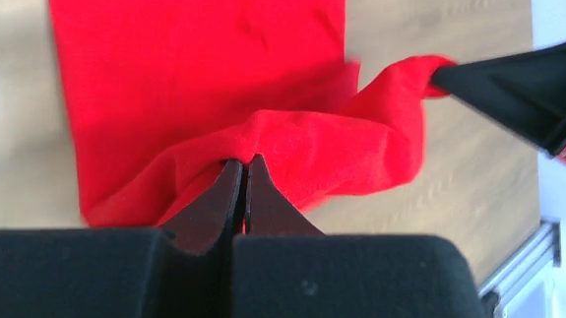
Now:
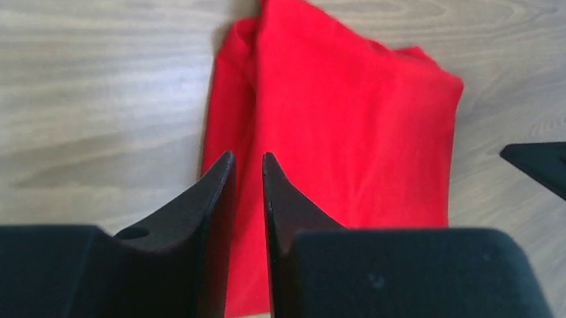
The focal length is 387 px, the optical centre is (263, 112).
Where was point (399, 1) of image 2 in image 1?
out of view
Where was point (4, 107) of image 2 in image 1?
out of view
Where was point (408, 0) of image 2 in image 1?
out of view
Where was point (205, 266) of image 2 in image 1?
on the gripper
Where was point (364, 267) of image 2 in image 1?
on the gripper
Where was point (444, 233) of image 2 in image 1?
on the gripper
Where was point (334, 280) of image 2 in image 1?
on the gripper
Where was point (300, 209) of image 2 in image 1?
on the gripper
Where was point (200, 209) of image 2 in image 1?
on the gripper
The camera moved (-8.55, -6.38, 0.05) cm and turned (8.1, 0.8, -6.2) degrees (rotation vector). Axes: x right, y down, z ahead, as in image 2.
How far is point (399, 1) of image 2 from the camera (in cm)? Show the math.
In image 1: out of view, so can't triangulate
Depth: about 35.2 cm
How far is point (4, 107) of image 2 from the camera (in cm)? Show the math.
In image 1: out of view, so can't triangulate
Depth: about 18.9 cm
